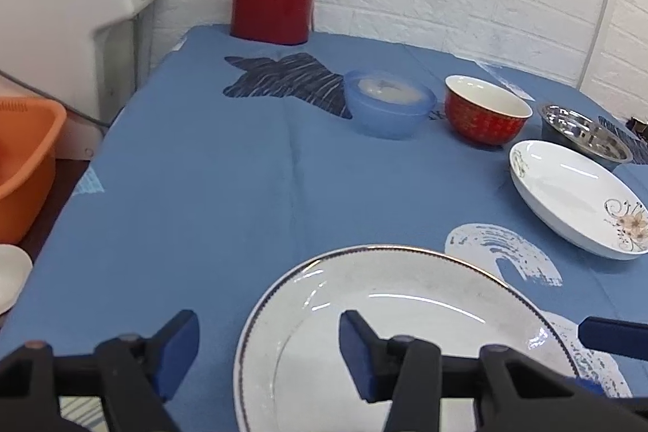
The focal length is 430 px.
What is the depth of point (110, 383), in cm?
7.6
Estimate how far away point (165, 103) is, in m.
0.44
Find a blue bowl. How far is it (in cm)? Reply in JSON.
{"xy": [386, 104], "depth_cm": 39.5}
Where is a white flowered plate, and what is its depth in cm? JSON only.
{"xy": [567, 190], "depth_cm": 39.1}
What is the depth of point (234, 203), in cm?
31.5
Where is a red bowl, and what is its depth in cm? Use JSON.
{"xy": [484, 113], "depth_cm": 40.3}
